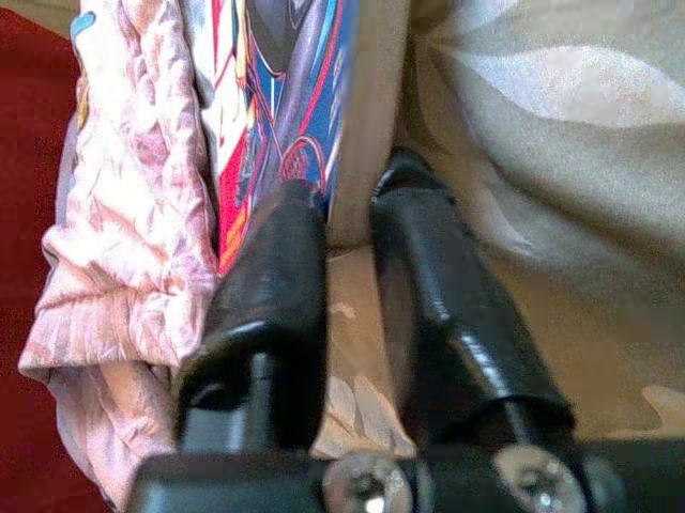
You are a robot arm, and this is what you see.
Depth reading at the surface at (297, 135)?
(1) 57 millimeters
(2) 113 millimeters
2
Checking: how far is the surface at (305, 50) from my camera right now?
(1) 112 millimeters
(2) 220 millimeters
1
What's the distance to the surface at (533, 24) from the camera position?
(1) 25 millimeters
(2) 131 millimeters
(3) 75 millimeters
(4) 43 millimeters
3
Could you work out the distance between the surface at (485, 72) and the surface at (425, 208)?
(1) 31 millimeters
(2) 133 millimeters
(3) 65 millimeters
(4) 15 millimeters
1
what depth is the surface at (425, 208) at
(1) 147 millimeters
(2) 276 millimeters
(3) 78 millimeters
3
I'd like the distance from the camera to the surface at (550, 19).
(1) 10 millimeters
(2) 37 millimeters
(3) 73 millimeters
(4) 19 millimeters
3
Next, the distance between the surface at (297, 135) and the surface at (533, 24).
(1) 36 millimeters
(2) 60 millimeters
(3) 22 millimeters
(4) 98 millimeters
2
Depth to the surface at (604, 121), please.
(1) 70 millimeters
(2) 125 millimeters
(3) 224 millimeters
(4) 39 millimeters
1
